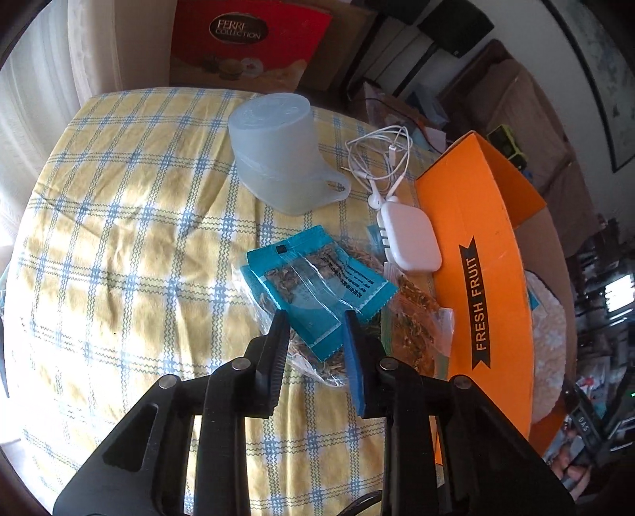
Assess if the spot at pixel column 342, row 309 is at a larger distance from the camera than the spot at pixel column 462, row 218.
nope
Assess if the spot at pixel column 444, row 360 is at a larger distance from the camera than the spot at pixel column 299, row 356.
yep
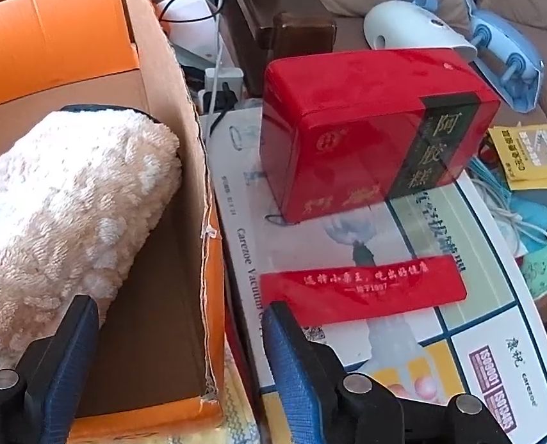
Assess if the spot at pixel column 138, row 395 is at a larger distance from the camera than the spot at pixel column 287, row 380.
yep
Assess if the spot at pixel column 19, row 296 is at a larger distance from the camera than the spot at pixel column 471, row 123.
nope
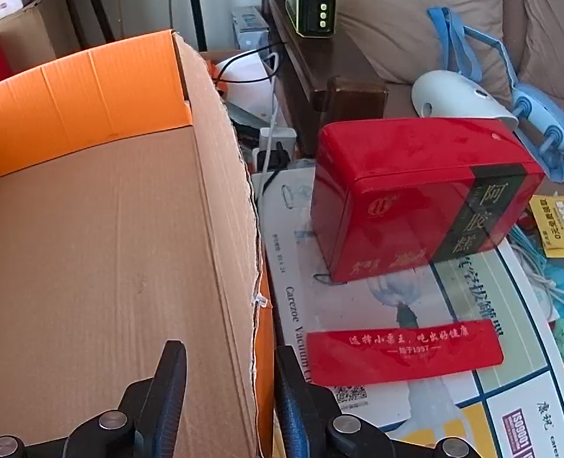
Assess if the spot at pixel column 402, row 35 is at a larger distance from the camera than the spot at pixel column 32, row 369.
yep
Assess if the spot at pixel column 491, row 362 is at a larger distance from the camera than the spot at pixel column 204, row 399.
yep
